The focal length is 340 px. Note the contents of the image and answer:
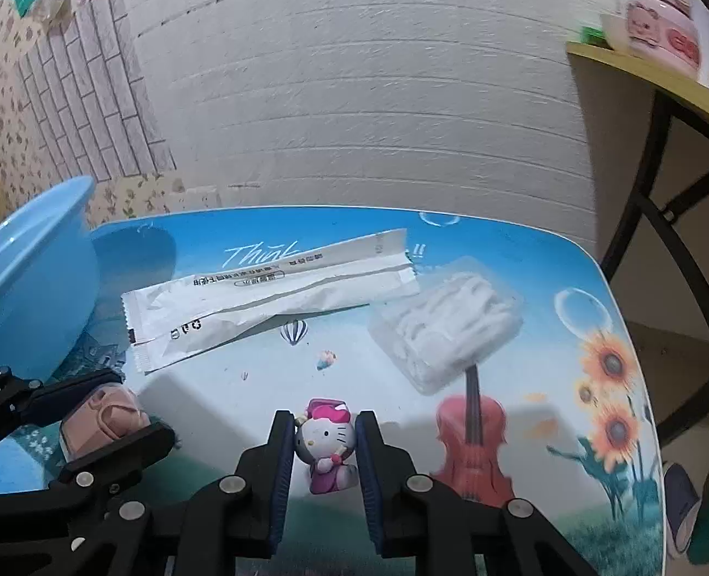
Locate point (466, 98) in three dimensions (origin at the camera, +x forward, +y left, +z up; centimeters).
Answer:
(54.2, -21.9, 36.7)

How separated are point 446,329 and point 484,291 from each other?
3.8 cm

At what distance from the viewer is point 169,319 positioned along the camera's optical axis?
179 mm

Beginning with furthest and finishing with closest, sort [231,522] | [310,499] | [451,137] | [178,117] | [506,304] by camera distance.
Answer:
1. [178,117]
2. [451,137]
3. [506,304]
4. [310,499]
5. [231,522]

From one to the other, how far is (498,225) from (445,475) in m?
0.217

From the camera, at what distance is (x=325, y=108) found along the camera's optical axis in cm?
61.7

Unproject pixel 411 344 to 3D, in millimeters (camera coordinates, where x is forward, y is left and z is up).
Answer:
(160, -28, -27)

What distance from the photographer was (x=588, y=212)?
61.6cm

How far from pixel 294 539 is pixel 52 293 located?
0.206 m

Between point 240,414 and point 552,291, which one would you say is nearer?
point 240,414

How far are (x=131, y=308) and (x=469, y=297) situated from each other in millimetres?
205

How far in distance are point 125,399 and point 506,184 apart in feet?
2.403

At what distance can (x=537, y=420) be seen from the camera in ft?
0.464

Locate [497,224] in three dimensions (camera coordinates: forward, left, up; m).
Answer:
(0.272, -0.125, 0.058)

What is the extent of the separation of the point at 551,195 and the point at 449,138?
0.831ft

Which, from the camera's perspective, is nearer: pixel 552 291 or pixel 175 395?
pixel 175 395

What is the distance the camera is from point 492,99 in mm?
528

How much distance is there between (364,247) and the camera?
7.96 inches

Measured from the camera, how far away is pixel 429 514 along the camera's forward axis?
0.205 ft

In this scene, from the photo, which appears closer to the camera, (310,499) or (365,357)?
(310,499)

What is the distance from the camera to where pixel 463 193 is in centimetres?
69.0

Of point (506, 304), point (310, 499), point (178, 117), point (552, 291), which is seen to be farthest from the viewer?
point (178, 117)

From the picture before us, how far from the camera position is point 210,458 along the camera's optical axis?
0.439ft
